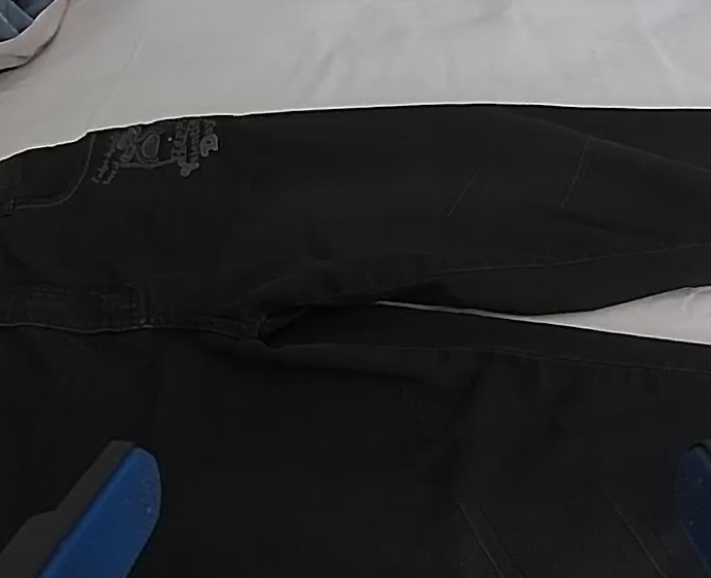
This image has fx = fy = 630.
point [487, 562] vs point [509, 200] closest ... Point [487, 562].
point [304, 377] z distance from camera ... 36.5 centimeters.
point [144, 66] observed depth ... 69.2 centimeters.
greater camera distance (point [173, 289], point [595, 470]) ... Point [173, 289].
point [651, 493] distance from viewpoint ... 29.1 centimeters.
